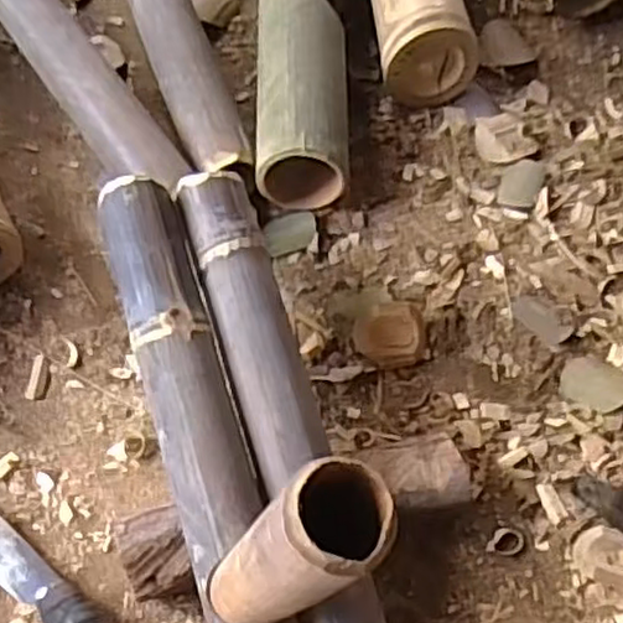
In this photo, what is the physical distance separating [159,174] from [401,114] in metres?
0.255

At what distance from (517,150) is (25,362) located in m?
0.491

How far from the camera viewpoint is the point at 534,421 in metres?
0.689

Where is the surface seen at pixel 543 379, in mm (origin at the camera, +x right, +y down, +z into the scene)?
(198, 62, 704)

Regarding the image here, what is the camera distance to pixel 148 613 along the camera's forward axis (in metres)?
0.617

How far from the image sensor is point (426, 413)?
2.286 feet

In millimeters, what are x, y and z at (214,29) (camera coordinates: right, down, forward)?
(-99, -279, 910)

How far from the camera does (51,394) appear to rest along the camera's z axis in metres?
0.721

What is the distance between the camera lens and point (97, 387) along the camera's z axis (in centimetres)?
71.9

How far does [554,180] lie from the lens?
79.8 centimetres

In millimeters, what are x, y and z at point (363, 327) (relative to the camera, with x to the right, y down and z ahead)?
(45, 18, 720)

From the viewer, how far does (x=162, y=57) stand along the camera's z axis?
0.818 m

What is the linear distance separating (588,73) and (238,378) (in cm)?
50.8

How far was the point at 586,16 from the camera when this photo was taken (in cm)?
90.4

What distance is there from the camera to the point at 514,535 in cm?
64.3

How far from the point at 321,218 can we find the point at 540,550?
1.160 feet

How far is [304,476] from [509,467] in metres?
0.356

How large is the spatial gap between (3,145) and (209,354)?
0.382 m
